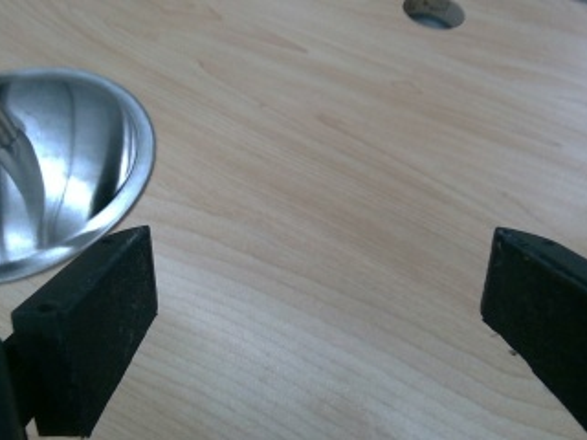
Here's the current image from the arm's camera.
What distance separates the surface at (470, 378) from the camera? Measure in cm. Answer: 17.4 cm
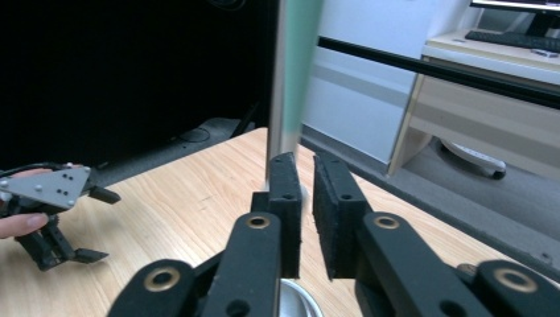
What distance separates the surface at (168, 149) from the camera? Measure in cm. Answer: 163.9 cm
